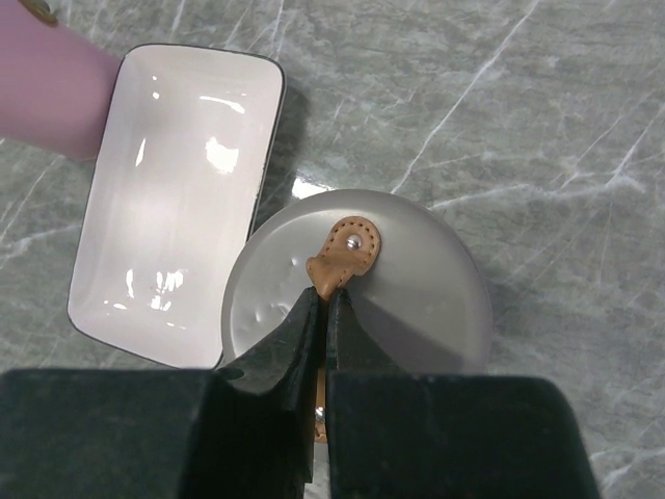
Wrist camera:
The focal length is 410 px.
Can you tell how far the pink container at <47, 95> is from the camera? 0.300 m.
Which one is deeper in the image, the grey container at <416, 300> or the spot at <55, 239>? The spot at <55, 239>.
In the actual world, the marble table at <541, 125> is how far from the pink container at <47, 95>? 0.363 m.
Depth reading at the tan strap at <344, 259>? 0.142 m.
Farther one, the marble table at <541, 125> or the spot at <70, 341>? The spot at <70, 341>.
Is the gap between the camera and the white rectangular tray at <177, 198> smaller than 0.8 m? Yes.
